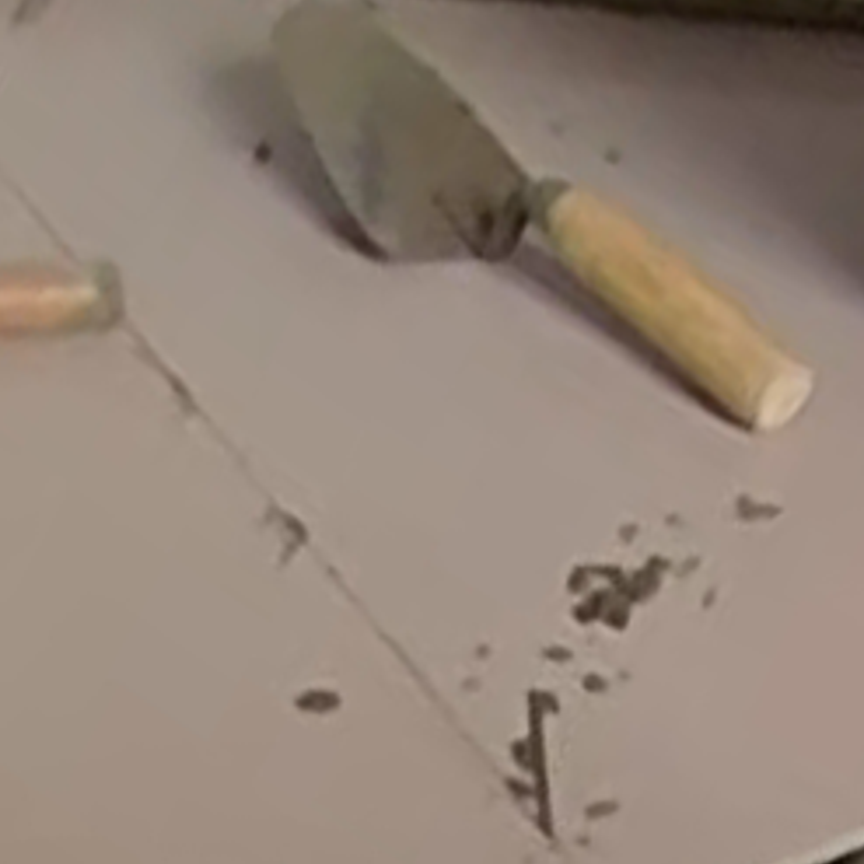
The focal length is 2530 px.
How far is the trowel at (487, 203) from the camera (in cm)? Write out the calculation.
Edges: (274, 27), (781, 429)
Real size: about 24.3 cm
Apparent size = sqrt((781 - 274)^2 + (429 - 27)^2) = 647 px
Distance from the camera = focal length * real size / apparent size = 2530 * 24.3 / 647 = 95.0 cm
